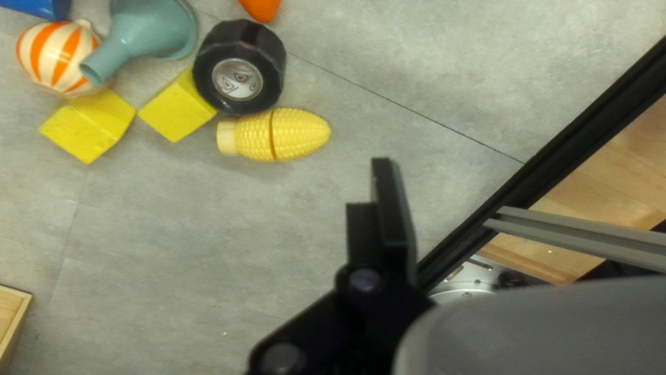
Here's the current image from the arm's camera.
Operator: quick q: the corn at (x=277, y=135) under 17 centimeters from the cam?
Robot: no
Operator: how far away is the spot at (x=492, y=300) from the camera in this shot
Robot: roughly 8.1 centimeters
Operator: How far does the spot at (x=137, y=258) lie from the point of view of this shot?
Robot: roughly 53.8 centimeters
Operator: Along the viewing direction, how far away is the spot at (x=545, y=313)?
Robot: roughly 7.7 centimeters
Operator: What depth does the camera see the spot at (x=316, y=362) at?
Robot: roughly 9.7 centimeters
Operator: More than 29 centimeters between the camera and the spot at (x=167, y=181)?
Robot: yes
